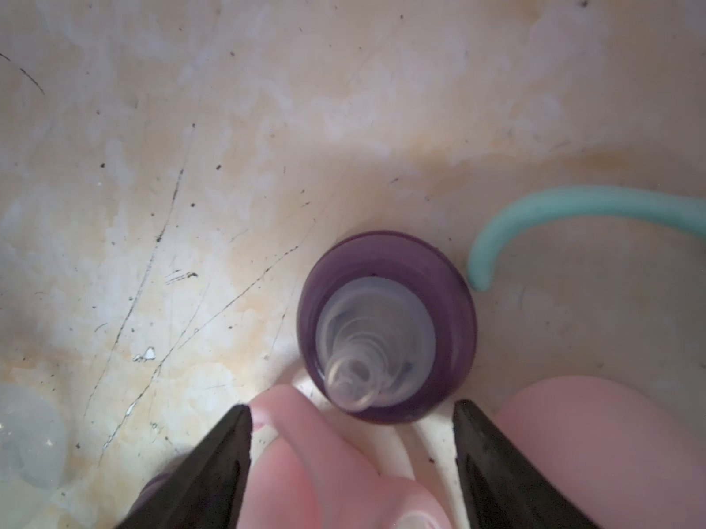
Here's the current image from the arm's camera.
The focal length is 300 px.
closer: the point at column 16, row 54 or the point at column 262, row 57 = the point at column 262, row 57
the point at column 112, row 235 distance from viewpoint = 155 mm
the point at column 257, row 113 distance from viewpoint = 132 mm
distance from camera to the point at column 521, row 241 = 109 mm
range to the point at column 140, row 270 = 152 mm
